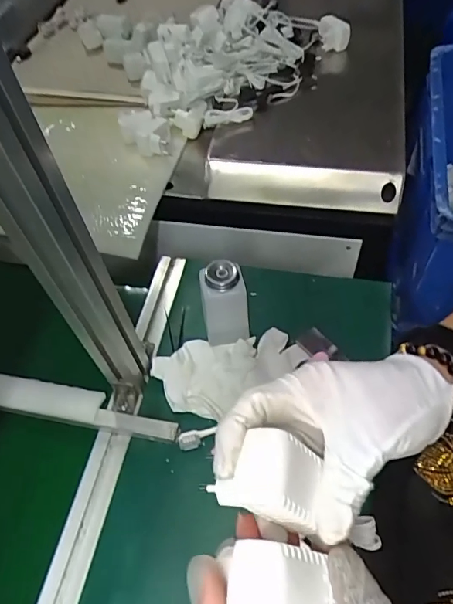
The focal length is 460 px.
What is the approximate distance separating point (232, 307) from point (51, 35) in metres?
0.814

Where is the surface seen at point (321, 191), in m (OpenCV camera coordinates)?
(0.208, -0.244, 1.008)

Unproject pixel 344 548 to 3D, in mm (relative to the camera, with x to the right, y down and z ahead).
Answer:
(57, 120, 222)

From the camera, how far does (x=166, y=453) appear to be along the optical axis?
0.531m

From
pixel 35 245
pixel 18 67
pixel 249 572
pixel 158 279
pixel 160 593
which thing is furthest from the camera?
pixel 18 67

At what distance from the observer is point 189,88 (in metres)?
0.819

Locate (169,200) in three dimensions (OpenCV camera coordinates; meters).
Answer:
(-0.088, -0.158, 0.710)

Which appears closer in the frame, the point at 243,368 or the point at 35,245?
the point at 35,245

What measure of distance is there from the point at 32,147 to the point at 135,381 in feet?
1.093

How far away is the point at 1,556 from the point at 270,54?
0.848 m

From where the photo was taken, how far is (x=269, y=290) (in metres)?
0.652

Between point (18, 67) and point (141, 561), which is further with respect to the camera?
point (18, 67)

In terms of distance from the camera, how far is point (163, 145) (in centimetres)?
72.8

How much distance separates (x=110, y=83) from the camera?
953 millimetres

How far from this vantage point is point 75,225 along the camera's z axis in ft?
1.161

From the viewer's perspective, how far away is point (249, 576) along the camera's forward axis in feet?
0.659

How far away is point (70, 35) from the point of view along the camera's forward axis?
3.159 ft

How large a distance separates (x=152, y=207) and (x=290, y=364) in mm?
320

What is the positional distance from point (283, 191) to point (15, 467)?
0.725 meters

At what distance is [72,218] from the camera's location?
13.65 inches

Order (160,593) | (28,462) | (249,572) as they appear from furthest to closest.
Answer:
(28,462), (160,593), (249,572)

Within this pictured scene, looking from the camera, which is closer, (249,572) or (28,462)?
(249,572)

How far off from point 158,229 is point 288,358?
326 mm
